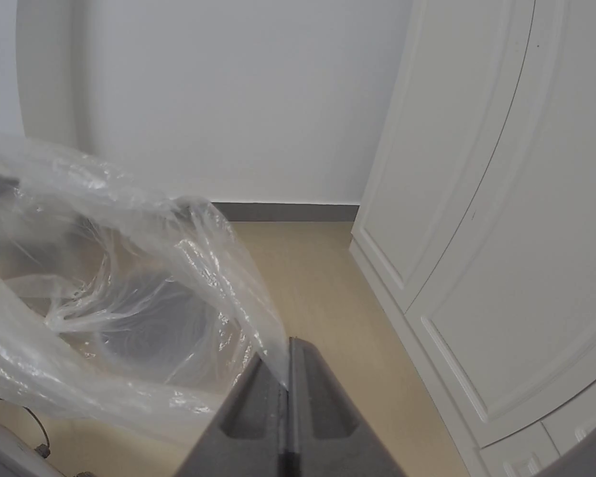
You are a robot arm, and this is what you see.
The spot at pixel (453, 229) — depth? Answer: Approx. 0.508 metres.
The spot at pixel (257, 113) — depth? Answer: Approx. 0.790 metres.
The spot at pixel (412, 341) — depth? Answer: Approx. 0.644 metres.
The spot at pixel (408, 384) — depth? Answer: Approx. 0.588 metres.
